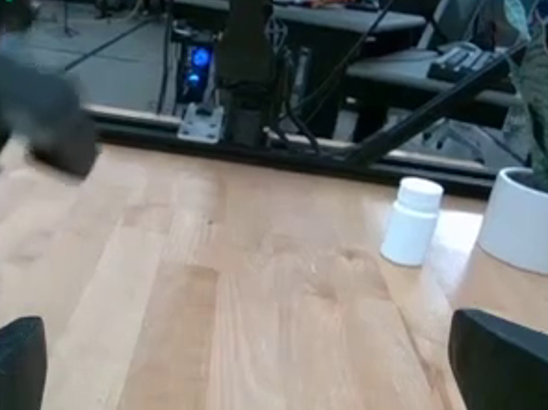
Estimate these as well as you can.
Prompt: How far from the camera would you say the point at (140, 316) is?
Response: 409 mm

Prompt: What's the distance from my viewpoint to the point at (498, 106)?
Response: 1152 mm

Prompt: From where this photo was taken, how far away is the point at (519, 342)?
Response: 94 mm

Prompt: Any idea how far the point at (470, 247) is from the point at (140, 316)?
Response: 374 mm

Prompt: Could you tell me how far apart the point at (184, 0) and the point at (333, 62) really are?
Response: 412 mm

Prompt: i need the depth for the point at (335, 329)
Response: 445 mm

